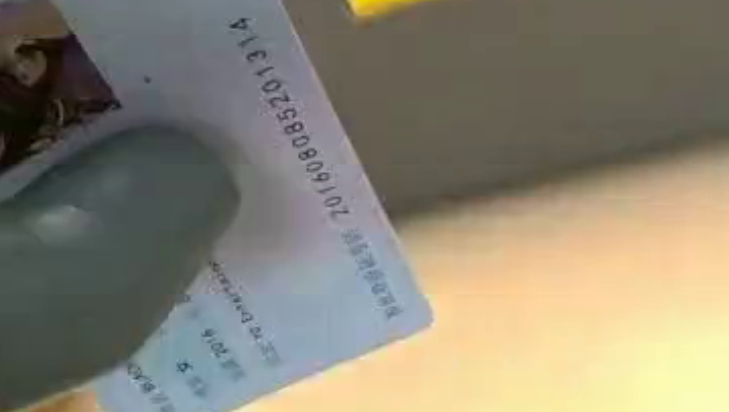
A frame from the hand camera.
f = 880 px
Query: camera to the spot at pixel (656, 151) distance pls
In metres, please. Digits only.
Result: 0.410
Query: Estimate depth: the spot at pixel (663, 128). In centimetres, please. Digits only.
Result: 40.1
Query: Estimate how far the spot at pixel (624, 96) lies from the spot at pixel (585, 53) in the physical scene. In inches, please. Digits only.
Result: 1.0
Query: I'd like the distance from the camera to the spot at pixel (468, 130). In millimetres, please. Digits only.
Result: 407
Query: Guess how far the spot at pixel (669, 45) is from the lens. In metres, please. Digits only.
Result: 0.383
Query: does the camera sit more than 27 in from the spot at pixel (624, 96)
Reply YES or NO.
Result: NO.
